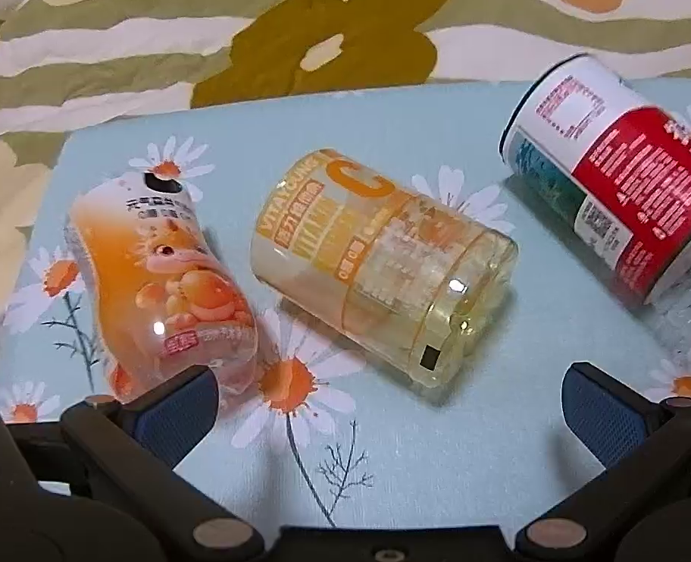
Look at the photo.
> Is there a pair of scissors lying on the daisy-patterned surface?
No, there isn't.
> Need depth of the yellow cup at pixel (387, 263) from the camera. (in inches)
Approximately 6.8 in.
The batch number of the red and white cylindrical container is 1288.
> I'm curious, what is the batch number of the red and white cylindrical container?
Its batch number is 1288.
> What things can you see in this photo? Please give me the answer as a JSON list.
["orange and white bottle with a cartoon creature", "clear container with a yellow and orange label", "red and white cylindrical container", "light blue surface with daisies", "patterned fabric", "black gripper fingers with blue pads"]
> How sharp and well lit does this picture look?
Slightly soft and grainy, with small bright glares
